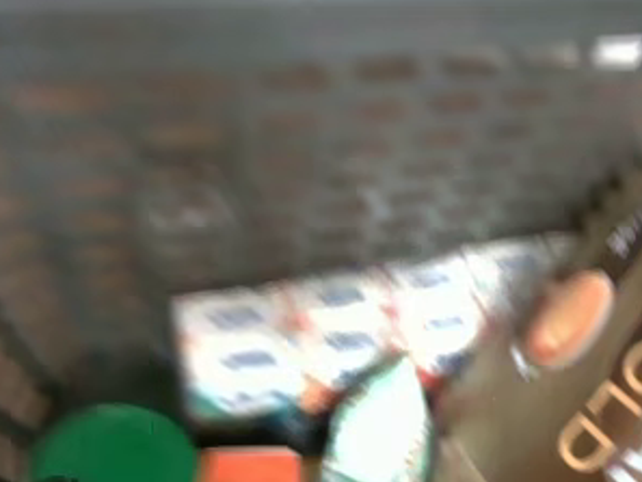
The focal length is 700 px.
Figure out the depth difference between the spot at pixel <400, 336> and the closer spot at pixel <18, 59> -> 13.6 cm
How far is the spot at pixel <91, 292> from me, looking through this camera? -> 33.8 cm
Length of the straight line joining the spot at pixel <530, 70> and the spot at pixel <59, 403>? -> 26.9 cm
